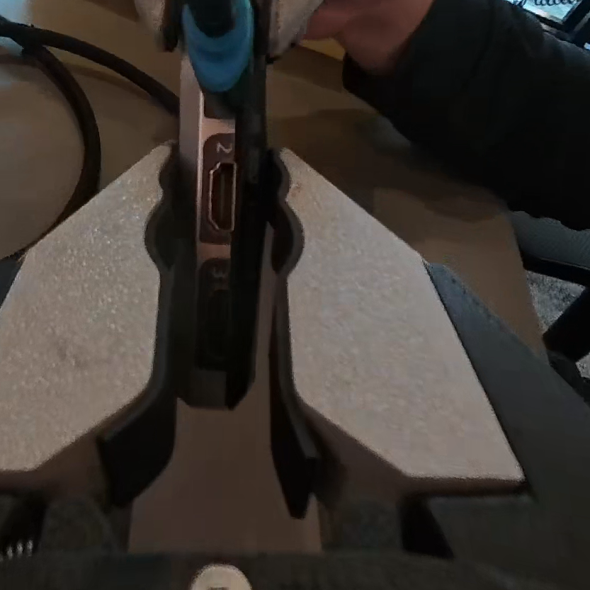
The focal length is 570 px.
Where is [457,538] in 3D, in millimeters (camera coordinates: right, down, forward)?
(16, 24, 66)

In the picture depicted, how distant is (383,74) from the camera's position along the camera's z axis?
282mm

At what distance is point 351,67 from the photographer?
296mm

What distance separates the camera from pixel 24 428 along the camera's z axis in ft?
0.224

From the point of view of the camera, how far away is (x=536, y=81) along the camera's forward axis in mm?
302

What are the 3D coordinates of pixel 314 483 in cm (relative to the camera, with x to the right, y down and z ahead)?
(0.2, 2.3, 7.9)

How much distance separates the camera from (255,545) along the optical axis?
0.189 m

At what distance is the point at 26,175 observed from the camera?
22.2 cm

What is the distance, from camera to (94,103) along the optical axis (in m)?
0.261

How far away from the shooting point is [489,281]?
1.009ft

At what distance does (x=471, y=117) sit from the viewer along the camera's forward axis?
299 mm
